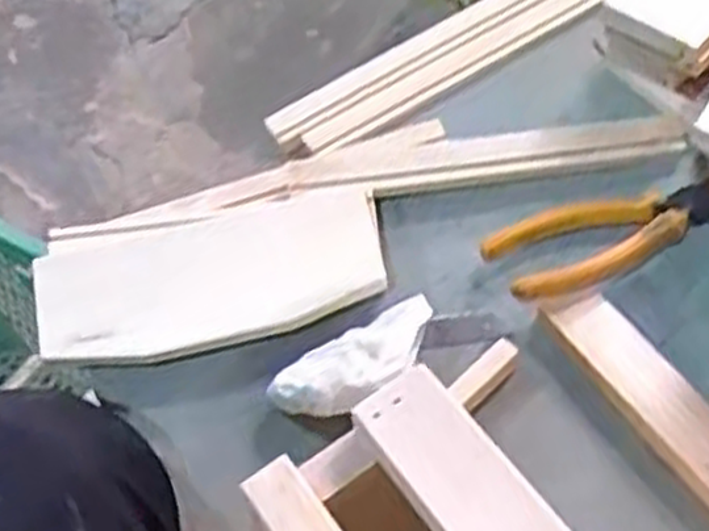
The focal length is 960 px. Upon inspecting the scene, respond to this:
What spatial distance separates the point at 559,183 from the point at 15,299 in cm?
59.8

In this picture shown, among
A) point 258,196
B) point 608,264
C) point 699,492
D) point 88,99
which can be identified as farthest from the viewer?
point 88,99

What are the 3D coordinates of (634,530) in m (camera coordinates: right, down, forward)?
(0.129, 0.122, 0.435)

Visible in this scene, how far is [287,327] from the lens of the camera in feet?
1.641

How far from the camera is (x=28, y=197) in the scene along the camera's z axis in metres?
1.354

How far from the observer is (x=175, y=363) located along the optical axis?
0.506 meters

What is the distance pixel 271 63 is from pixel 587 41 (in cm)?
76.5

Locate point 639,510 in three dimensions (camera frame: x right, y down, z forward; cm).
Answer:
(13.2, 11.3, 43.6)

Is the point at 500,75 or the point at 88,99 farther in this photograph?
the point at 88,99

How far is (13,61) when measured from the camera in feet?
4.571

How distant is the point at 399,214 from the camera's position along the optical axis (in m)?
0.544

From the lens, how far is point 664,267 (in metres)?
0.509

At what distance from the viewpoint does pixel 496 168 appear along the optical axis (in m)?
0.542

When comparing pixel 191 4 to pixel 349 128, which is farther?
pixel 191 4

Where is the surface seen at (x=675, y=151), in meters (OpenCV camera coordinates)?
(0.182, -0.065, 0.537)

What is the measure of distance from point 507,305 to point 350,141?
0.145m

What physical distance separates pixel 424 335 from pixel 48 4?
114.8 cm

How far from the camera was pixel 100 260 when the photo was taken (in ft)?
1.711

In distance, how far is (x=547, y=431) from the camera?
1.527 feet

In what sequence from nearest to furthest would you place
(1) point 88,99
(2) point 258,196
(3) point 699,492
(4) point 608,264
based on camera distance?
1. (3) point 699,492
2. (4) point 608,264
3. (2) point 258,196
4. (1) point 88,99

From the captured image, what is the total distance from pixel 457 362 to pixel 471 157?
13.0 centimetres

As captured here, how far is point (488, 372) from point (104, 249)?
219mm

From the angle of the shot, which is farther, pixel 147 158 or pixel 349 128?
pixel 147 158
